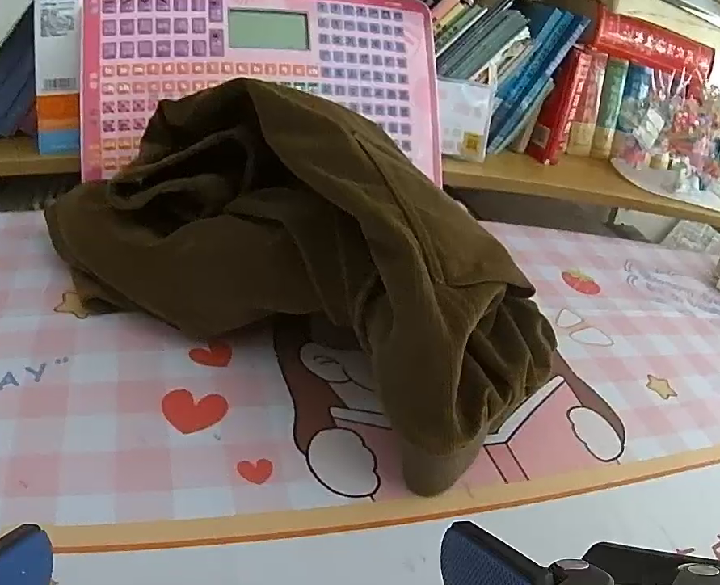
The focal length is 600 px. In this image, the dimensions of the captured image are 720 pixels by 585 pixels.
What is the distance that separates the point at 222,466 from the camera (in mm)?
268

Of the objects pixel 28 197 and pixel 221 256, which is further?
pixel 28 197

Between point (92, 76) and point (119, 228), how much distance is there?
0.18 metres

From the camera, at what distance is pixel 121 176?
339 mm

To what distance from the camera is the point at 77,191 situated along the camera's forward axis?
14.91 inches

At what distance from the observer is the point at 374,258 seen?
0.26m

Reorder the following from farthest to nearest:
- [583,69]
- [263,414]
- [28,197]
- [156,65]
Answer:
[583,69] → [28,197] → [156,65] → [263,414]

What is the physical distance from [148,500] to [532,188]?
507 millimetres

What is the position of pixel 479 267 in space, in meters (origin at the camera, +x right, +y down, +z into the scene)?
(0.057, -0.013, 0.285)

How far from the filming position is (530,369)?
29.3cm

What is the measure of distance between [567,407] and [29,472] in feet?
1.00

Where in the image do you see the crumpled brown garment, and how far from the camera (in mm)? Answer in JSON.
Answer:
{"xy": [312, 263], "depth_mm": 294}

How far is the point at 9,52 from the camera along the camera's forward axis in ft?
1.50

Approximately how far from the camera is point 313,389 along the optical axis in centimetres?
32.7

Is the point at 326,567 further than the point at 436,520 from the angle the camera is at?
No

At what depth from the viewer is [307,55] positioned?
50.0 centimetres

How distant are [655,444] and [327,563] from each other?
231mm

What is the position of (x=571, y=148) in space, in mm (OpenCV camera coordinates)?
(278, -191, 740)
